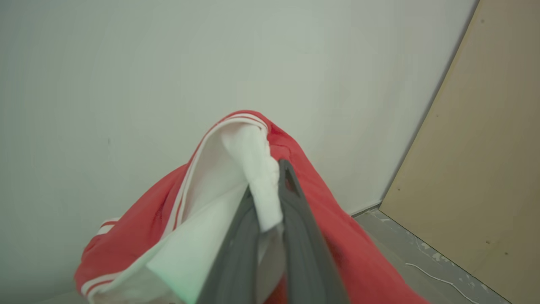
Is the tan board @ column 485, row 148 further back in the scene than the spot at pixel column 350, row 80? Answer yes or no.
yes
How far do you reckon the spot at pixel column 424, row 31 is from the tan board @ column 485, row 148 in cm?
Approximately 59.0 cm.
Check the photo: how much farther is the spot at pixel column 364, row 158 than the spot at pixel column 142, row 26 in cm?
Depth difference is 63.1 cm.
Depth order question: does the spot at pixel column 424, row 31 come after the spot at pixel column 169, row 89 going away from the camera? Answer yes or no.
yes
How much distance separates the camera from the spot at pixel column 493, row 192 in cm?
87.7 cm, roughly.
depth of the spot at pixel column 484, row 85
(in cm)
I'd estimate 85.5 cm.
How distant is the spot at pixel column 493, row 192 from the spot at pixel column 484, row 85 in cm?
I'd say 47.7 cm.
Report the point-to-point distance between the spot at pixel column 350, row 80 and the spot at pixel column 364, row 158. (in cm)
Best guess: 42.4 cm.
